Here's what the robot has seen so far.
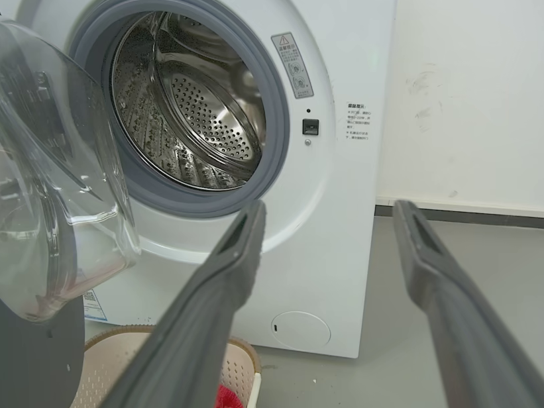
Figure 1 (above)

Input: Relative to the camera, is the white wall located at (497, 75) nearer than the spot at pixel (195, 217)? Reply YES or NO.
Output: NO
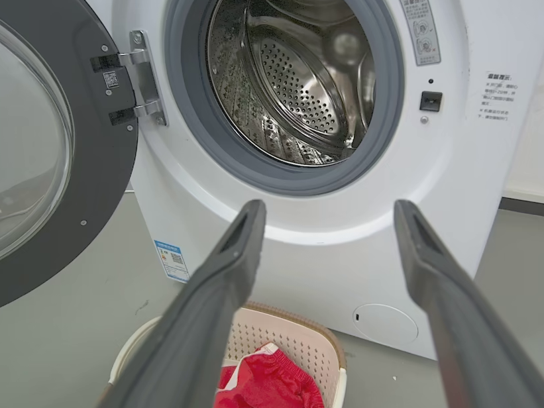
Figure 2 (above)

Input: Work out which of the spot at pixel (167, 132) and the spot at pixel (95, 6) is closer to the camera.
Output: the spot at pixel (95, 6)
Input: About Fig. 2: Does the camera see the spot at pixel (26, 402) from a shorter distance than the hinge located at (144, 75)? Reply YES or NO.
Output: NO
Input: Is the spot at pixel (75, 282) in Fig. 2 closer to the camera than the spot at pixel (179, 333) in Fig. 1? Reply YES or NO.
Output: NO
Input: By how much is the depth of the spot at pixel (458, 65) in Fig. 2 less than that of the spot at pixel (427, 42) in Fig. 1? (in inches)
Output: 20.1 inches
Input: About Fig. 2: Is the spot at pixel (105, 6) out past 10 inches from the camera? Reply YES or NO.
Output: YES
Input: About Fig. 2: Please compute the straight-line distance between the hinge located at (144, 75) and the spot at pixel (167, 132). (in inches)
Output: 3.7 inches
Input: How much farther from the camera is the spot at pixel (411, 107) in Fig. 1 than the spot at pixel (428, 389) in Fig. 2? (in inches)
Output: 14.7 inches
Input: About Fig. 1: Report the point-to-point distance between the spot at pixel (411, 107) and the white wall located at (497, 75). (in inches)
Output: 9.7 inches
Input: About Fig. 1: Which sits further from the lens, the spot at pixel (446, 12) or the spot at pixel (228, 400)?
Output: the spot at pixel (446, 12)
